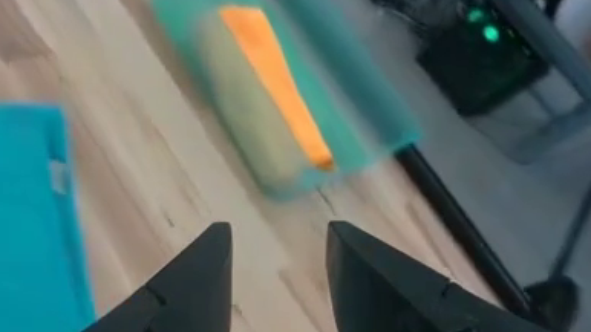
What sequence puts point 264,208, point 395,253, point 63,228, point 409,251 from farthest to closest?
point 409,251
point 264,208
point 63,228
point 395,253

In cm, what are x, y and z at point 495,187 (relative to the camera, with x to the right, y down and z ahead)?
(89.6, 9.5, 239.5)

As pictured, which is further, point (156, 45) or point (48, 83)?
point (156, 45)

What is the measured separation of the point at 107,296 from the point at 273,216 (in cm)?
16.0

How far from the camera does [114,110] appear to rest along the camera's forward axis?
0.370m

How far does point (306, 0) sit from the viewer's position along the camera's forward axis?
55.7cm

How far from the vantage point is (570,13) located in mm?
2638

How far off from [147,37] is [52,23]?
0.085 metres

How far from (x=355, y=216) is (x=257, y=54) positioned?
0.585 ft

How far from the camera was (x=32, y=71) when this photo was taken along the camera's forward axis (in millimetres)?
340

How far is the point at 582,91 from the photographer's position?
2.586 m

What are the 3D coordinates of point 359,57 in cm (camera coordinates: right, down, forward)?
(6.6, -11.6, 54.2)

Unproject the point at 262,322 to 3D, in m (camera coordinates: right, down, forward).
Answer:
(-0.025, 0.112, 0.361)

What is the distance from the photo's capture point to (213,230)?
0.097 m

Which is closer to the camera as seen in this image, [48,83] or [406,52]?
[48,83]

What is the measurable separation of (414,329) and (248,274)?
31.4 centimetres

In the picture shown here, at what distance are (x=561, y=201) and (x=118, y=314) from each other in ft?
9.851

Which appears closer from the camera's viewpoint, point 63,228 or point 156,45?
point 63,228

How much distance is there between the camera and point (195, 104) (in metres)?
0.428

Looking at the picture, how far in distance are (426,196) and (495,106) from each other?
228.0 cm

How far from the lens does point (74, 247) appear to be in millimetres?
298

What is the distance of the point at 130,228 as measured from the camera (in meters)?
0.330

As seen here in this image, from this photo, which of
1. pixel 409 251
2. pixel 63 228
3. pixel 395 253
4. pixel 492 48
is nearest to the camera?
pixel 395 253
